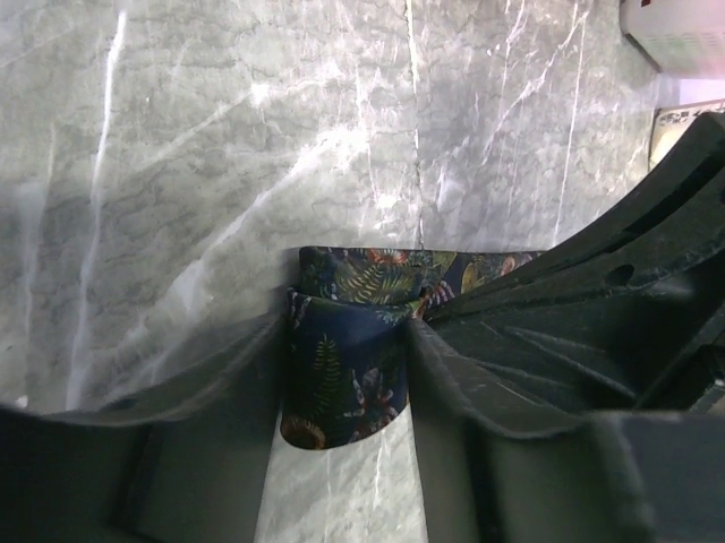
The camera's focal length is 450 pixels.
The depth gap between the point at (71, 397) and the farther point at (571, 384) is 5.0 cm.
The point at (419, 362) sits 11.2 cm from the camera.
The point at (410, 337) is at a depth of 13.3 cm.
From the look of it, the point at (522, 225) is 28.1 cm from the camera.
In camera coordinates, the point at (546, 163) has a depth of 30.1 cm.
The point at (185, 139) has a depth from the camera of 12.6 cm.
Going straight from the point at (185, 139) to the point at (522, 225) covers 21.8 cm.
